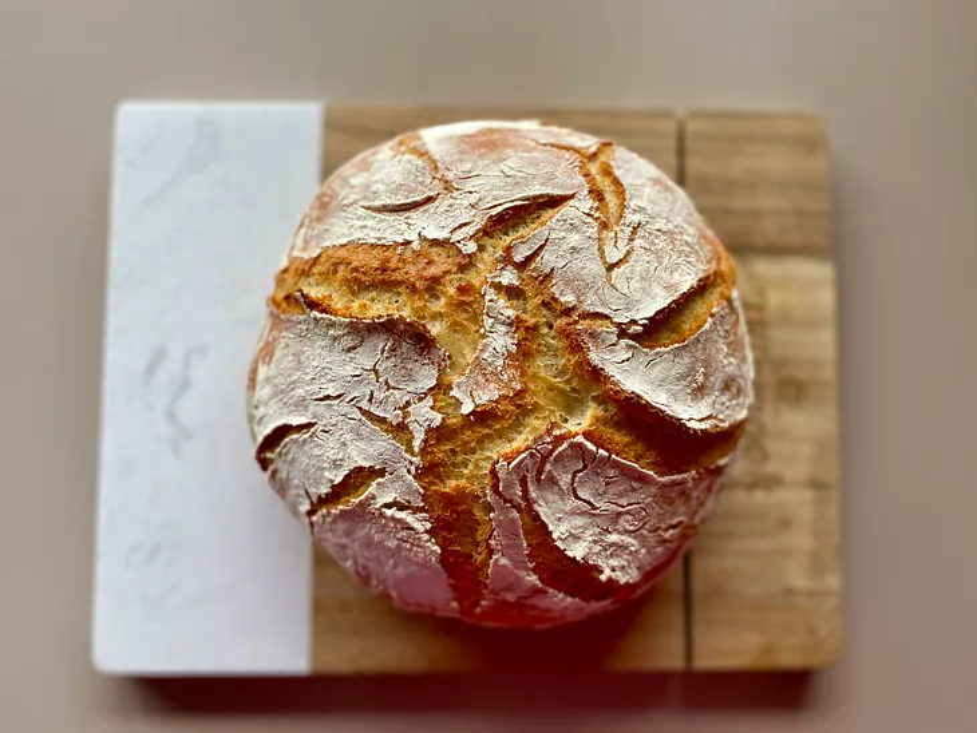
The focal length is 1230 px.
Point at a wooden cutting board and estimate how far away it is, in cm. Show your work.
Position in the image: (774, 468)
Edges: (605, 665), (778, 115)
Apparent span = sqrt((778 - 605)^2 + (665 - 115)^2) = 577 px
True span ≈ 26.5 cm
Distance = focal length * true span / apparent span = 1230 * 26.5 / 577 = 56.5 cm
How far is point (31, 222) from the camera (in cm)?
58.3
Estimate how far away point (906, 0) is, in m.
0.60
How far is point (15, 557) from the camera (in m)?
0.58
